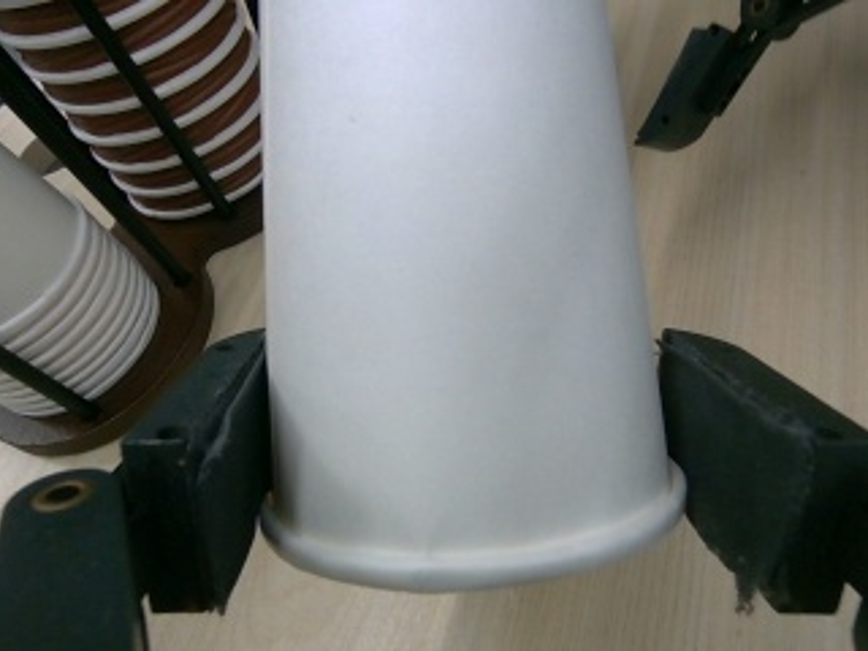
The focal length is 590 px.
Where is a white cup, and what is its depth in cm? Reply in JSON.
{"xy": [478, 473], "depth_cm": 6.9}
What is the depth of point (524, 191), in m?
0.071
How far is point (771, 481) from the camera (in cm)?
6.7
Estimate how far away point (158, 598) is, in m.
0.070
